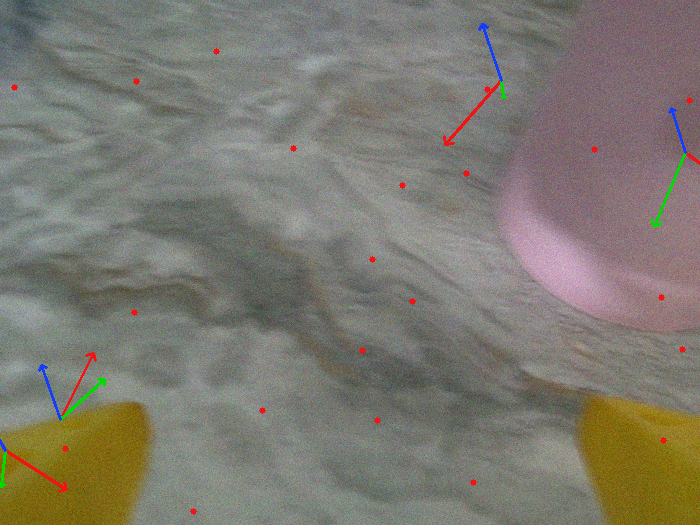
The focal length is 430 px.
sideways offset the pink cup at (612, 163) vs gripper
About 7.0 centimetres right, I think.
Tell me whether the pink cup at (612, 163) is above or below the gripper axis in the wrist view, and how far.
4.5 centimetres up in the wrist view.
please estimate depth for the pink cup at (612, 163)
I'd estimate 11.9 centimetres.
